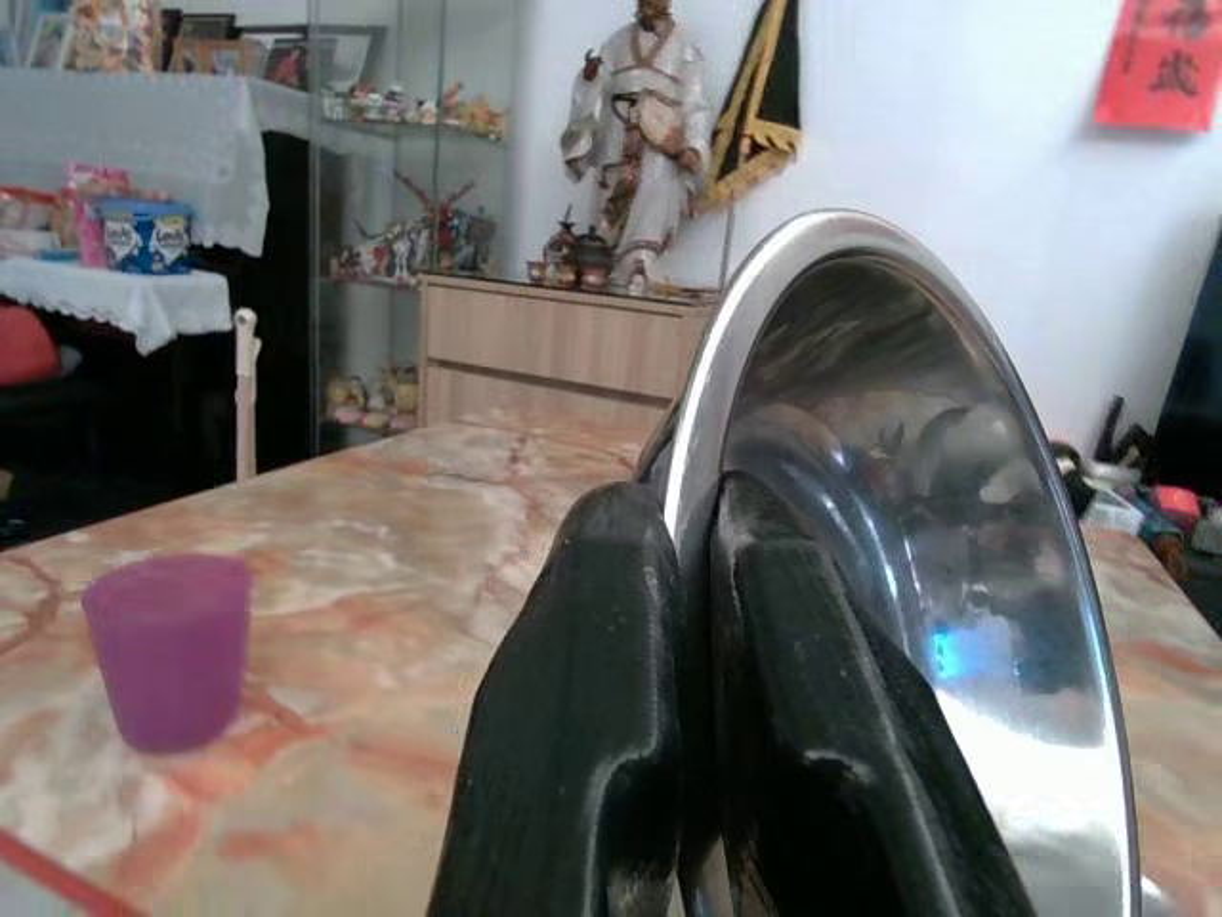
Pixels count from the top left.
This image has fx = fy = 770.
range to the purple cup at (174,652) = 35 cm
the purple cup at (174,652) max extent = 10 cm
